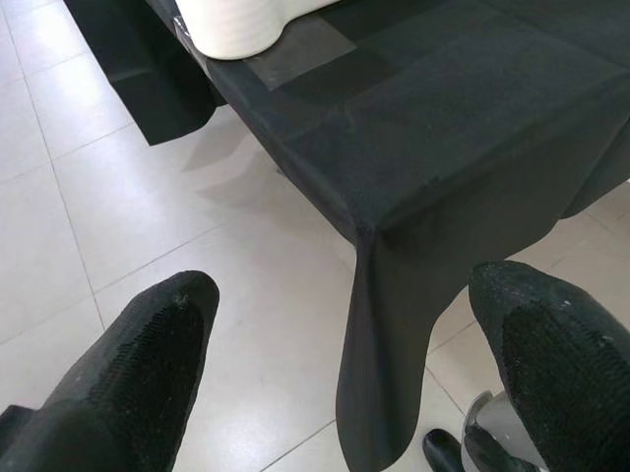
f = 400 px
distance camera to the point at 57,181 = 45 inches
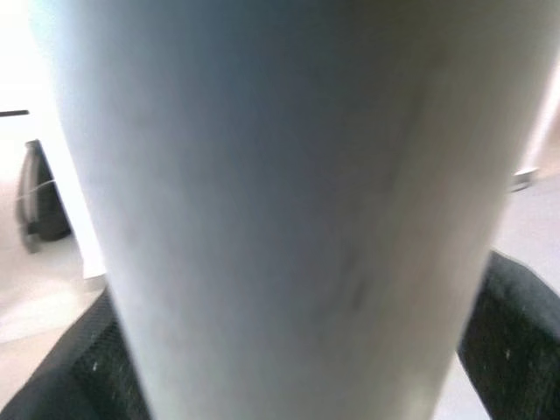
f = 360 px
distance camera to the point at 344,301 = 2 inches
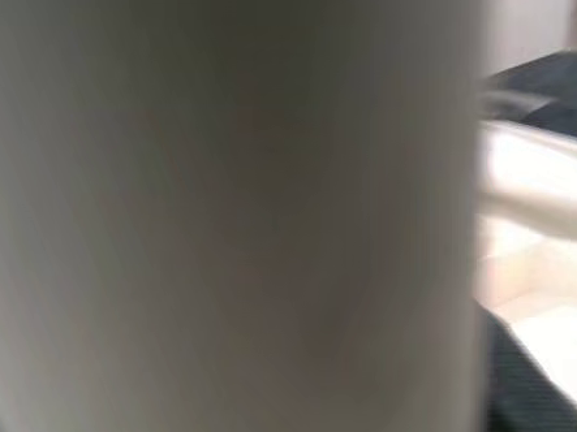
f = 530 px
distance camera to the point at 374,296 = 2 inches
